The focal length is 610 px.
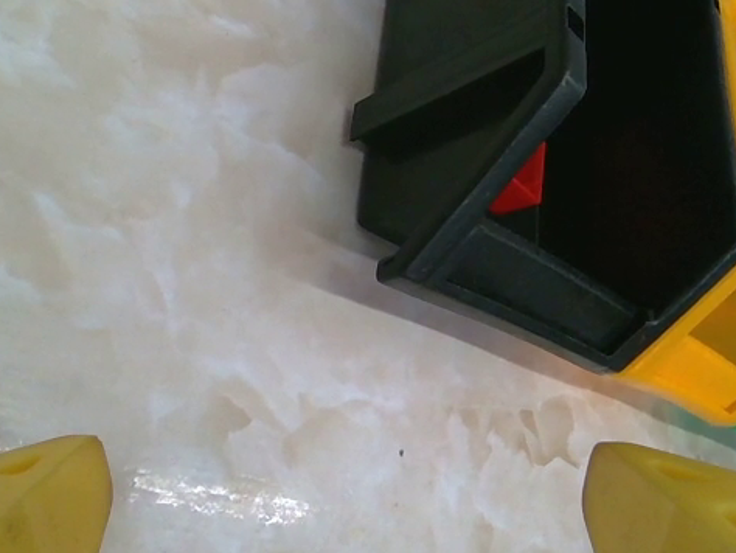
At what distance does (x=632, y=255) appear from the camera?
23.2cm

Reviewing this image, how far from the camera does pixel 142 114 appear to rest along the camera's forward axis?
0.483 ft

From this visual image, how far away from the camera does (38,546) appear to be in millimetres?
74

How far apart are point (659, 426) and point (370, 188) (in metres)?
0.22

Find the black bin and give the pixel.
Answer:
(477, 25)

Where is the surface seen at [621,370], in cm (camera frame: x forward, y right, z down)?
(22.9, 9.3, 3.4)

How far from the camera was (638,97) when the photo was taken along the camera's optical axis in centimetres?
24.9

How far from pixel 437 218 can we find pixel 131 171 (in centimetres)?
7.5

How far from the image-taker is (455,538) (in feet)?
0.66

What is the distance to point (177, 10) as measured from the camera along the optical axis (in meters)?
0.16

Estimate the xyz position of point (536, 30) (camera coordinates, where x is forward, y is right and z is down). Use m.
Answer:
(0.146, 0.041, -0.060)

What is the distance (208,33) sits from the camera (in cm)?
16.5

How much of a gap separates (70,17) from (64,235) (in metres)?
0.05

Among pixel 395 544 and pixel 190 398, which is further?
pixel 395 544

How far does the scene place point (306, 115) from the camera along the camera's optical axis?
0.19 m

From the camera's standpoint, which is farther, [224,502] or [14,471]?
[224,502]

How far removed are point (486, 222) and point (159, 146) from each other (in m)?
0.09
